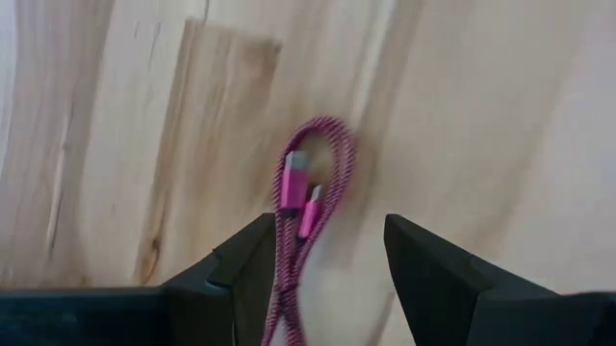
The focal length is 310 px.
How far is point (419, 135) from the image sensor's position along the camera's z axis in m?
0.159

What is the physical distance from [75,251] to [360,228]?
14.7 cm

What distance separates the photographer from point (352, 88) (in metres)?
0.153

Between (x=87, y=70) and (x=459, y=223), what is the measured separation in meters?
0.201

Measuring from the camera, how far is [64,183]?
0.151m

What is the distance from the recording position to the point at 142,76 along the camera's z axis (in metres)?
0.145

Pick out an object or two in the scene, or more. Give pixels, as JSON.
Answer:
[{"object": "pink-magenta braided cable", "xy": [307, 204]}]

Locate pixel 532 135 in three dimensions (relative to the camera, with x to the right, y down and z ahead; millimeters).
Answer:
(118, -21, 164)

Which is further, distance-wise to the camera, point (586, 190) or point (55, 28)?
point (586, 190)

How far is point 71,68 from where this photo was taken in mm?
143

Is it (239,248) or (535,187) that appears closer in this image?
(239,248)

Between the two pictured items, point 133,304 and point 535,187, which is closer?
point 133,304

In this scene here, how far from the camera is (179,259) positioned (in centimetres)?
16.2

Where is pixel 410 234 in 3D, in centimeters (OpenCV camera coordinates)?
(2.8, 1.6, 8.7)

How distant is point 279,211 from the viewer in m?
0.153

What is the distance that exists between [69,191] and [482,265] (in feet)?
0.582

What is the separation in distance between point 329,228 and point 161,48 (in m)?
0.120

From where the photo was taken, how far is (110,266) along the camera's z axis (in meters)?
0.159
